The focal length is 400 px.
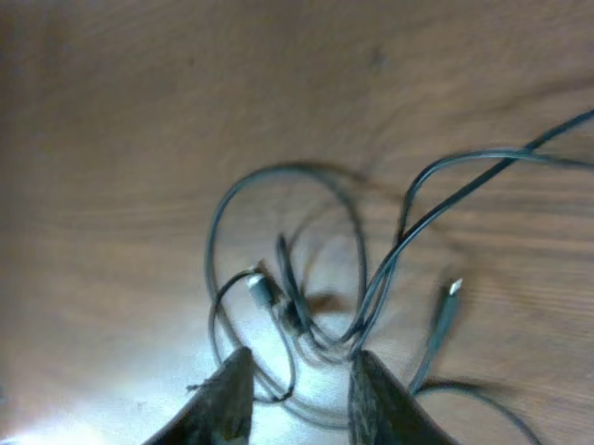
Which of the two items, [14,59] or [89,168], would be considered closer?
[89,168]

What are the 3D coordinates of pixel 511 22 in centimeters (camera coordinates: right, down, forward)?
(9.7, -9.0, 17.7)

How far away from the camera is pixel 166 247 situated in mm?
355

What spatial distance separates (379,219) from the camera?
0.229 meters

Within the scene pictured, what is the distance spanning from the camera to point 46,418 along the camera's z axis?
59.1 cm

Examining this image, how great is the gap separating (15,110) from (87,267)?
0.772 feet

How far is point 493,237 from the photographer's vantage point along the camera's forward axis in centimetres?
19.4

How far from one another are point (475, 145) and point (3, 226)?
65.4 centimetres

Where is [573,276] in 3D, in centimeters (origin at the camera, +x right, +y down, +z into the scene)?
(12.4, 2.4, 17.5)

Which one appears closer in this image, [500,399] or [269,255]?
[500,399]

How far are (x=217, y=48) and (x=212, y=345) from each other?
23.3 centimetres

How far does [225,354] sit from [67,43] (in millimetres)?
351

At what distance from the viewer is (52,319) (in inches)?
20.79

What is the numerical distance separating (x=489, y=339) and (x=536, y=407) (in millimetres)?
37

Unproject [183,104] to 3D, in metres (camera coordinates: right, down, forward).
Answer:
(-0.089, -0.093, 0.317)

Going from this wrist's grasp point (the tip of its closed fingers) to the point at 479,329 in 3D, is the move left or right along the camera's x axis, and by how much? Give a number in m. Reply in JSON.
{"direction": "right", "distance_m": 0.092}

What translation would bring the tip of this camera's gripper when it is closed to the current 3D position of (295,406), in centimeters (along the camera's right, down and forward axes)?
(-0.3, 9.8, 19.4)

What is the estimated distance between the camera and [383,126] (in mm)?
220

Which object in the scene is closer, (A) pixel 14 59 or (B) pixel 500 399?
(B) pixel 500 399

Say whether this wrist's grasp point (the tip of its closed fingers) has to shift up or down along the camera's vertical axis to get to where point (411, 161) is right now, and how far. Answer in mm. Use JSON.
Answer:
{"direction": "up", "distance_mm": 67}

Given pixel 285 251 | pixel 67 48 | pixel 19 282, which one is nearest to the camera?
pixel 285 251

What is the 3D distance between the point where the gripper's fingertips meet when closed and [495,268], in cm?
13.9

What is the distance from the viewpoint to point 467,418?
213mm

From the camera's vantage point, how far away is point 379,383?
7.3 centimetres

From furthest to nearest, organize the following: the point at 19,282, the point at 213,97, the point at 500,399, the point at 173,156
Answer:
the point at 19,282, the point at 173,156, the point at 213,97, the point at 500,399

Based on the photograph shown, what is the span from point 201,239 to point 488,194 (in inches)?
8.57

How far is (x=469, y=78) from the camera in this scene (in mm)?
190
